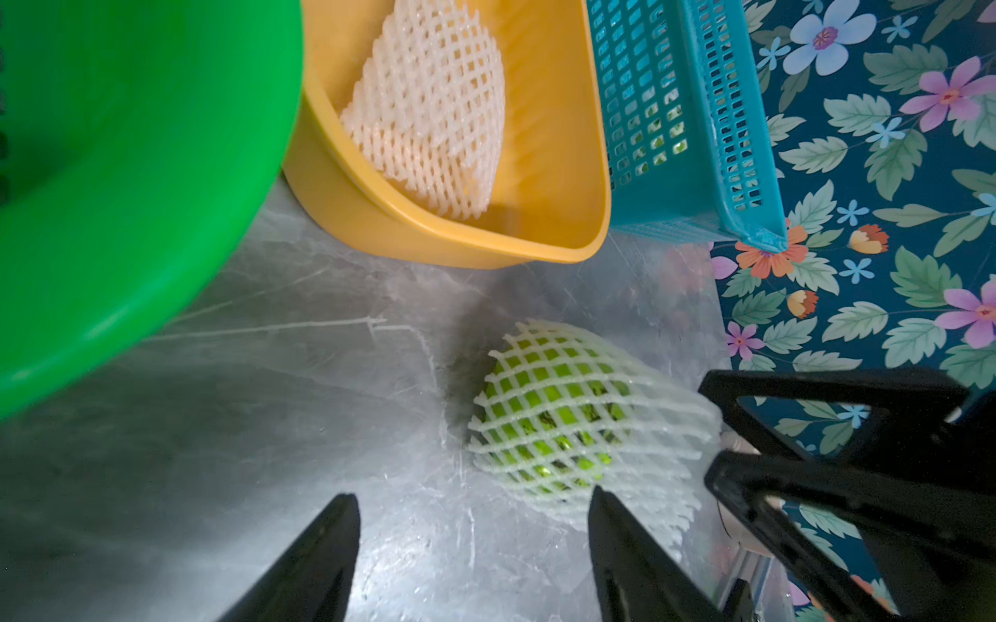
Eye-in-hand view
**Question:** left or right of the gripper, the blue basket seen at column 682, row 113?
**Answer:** right

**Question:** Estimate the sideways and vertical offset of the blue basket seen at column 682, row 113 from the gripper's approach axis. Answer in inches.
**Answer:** right: 4.8, up: 3.7

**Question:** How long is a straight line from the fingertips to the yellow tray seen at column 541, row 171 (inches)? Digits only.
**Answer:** 6.9

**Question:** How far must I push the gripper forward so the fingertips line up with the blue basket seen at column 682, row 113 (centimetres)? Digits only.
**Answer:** 17.7

